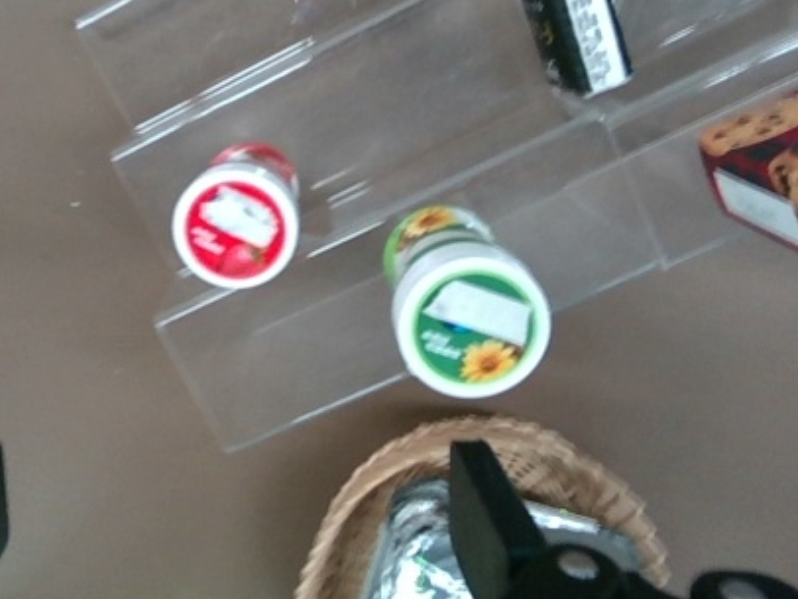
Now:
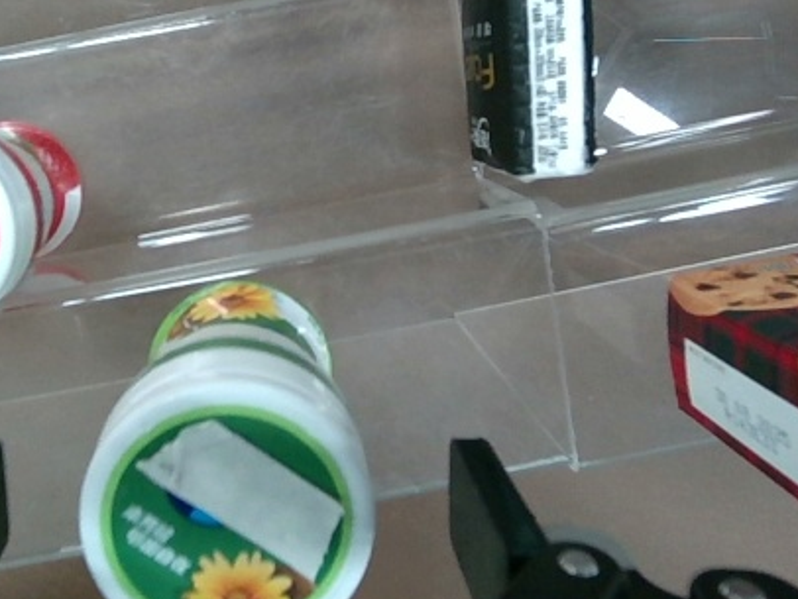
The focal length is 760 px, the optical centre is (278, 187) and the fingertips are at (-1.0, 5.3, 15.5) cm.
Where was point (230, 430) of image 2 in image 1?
[465, 283]
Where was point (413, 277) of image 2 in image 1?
[531, 174]
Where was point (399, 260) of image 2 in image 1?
[520, 166]
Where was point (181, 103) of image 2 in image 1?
[343, 100]
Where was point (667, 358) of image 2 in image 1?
[707, 184]
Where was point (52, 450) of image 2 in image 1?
[335, 337]
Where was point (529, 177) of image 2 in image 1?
[590, 95]
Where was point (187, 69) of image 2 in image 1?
[341, 77]
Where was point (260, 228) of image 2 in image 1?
[418, 169]
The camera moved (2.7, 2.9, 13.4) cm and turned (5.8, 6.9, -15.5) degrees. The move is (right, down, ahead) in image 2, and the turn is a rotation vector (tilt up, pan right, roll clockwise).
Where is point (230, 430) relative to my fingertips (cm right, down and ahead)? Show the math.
Same point in image 1: (465, 283)
Lens distortion: small
Without the rotation = (465, 283) rotated by (-5.8, -6.9, 15.5) degrees = (332, 394)
Parallax in x = 332 - 230 = 102 px
Pixels from centre = 332 - 278 = 54 px
Depth = (focal length * move right - pixels from centre * move ahead) / parallax = (760 * 2.7 - 54 * 13.4) / 102 = (2052 - 723.6) / 102 = 1328.4 / 102 = 13.0 cm
Right of the camera = (x - centre x) * depth / focal length = (230 - 278) * 13.0 / 760 = -0.8 cm
Down from the camera = (y - centre y) * depth / focal length = (430 - 187) * 13.0 / 760 = 4.2 cm
From the fingertips = (right, down, depth) - fingertips = (-0.8, 4.2, 13.0) - (-1.0, 5.3, 15.5) = (0.2, -1.1, -2.5) cm
Between the fingers? maybe
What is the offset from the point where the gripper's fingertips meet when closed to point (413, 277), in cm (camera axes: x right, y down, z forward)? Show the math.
Same point in image 1: (531, 174)
Lens distortion: small, but the point shifts too little to triangulate reliably
Estimated depth: about 21.9 cm
Right of the camera = (x - centre x) * depth / focal length = (413 - 278) * 21.9 / 760 = 3.9 cm
Down from the camera = (y - centre y) * depth / focal length = (277 - 187) * 21.9 / 760 = 2.6 cm
From the fingertips = (right, down, depth) - fingertips = (3.9, 2.6, 21.9) - (-1.0, 5.3, 15.5) = (4.9, -2.7, 6.4) cm
Between the fingers? no
